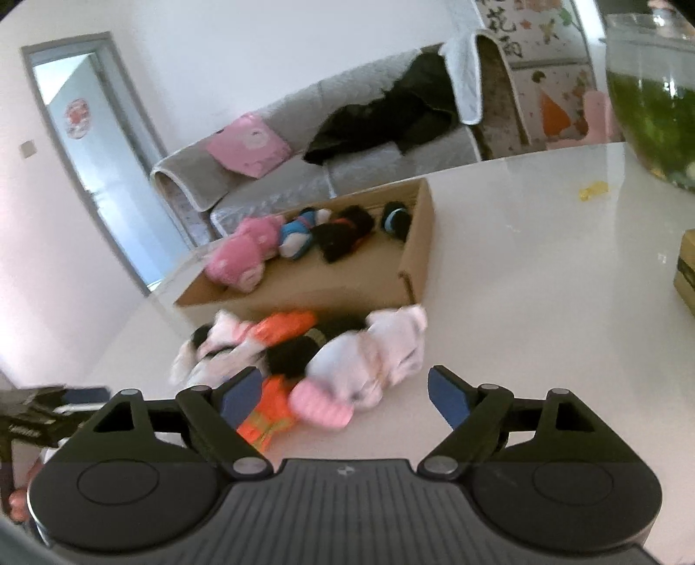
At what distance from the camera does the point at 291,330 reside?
286mm

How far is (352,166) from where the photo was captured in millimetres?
1162

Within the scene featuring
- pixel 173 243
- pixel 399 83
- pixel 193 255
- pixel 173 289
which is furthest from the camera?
pixel 173 243

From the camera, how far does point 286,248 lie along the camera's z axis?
43.7 cm

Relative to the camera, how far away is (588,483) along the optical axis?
0.041 meters

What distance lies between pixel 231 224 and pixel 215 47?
121.2 centimetres

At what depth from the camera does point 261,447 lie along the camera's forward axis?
228 mm

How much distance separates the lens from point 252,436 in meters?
0.222

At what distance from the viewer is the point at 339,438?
22.2cm

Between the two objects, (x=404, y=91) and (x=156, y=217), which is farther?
(x=156, y=217)

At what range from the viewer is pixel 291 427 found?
243 mm

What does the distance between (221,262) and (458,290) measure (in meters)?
0.301

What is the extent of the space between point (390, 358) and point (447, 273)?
0.129m

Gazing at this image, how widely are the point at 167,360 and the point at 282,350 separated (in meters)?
0.250

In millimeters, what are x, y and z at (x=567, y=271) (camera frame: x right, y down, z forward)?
(209, -25, 250)

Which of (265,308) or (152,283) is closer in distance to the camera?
(265,308)

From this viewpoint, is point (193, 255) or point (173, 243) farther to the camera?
point (173, 243)

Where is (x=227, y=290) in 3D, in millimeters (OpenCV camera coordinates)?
(-182, -11, 478)

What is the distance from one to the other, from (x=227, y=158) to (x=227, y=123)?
1.526 feet

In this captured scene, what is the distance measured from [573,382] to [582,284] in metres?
0.105

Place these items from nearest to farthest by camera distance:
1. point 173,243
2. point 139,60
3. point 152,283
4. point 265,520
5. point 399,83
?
1. point 265,520
2. point 399,83
3. point 139,60
4. point 173,243
5. point 152,283

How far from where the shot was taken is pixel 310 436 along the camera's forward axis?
0.764 ft

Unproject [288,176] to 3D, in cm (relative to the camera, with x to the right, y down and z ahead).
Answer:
(-24.6, -53.6, 133.4)
